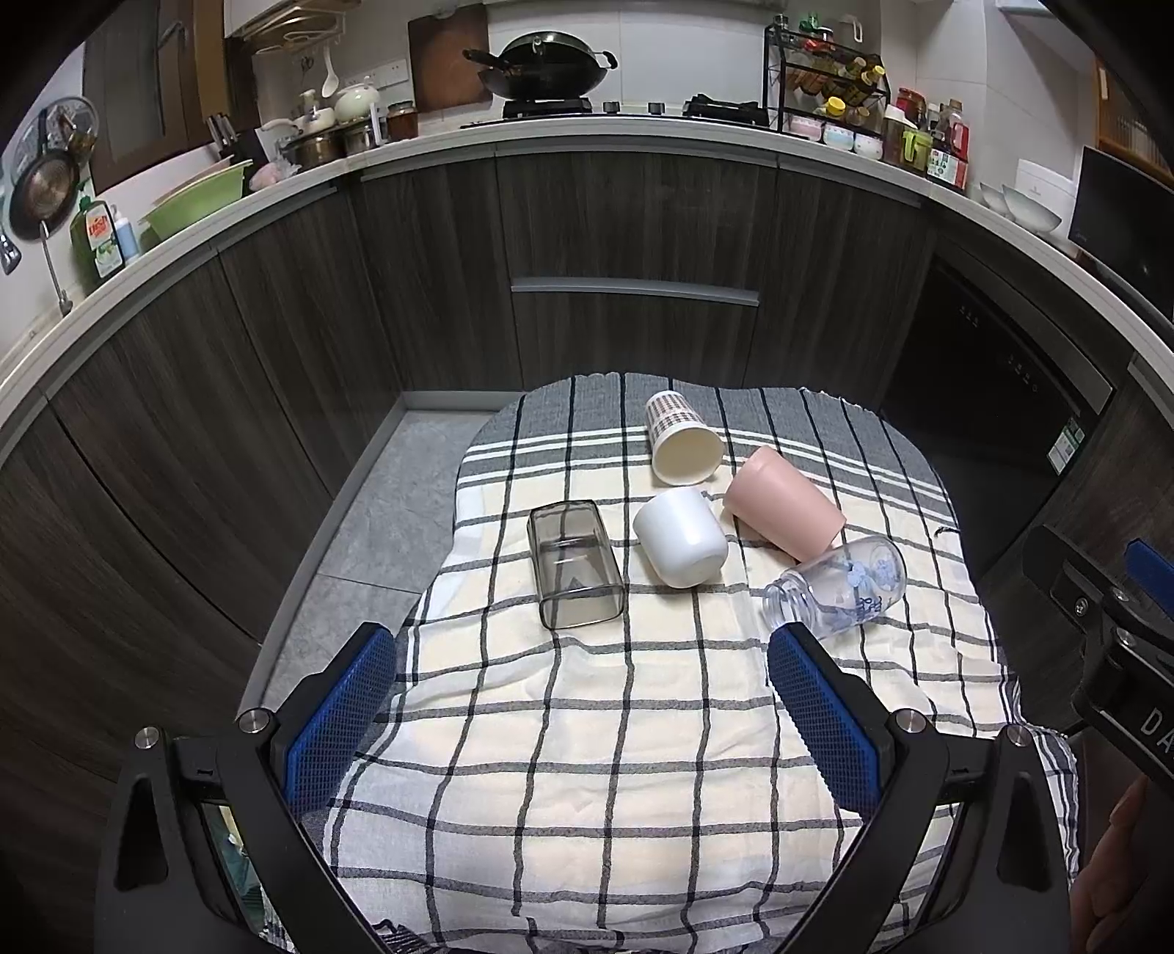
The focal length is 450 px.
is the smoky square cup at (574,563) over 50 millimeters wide Yes.
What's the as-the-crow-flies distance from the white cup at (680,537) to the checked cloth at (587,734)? Close to 16.6 centimeters.
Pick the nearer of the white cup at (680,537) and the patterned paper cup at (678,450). Going with the white cup.
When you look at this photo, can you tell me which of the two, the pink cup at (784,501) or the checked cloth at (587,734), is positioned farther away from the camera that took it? The pink cup.
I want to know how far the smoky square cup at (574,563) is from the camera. It's about 39.6 centimeters away.
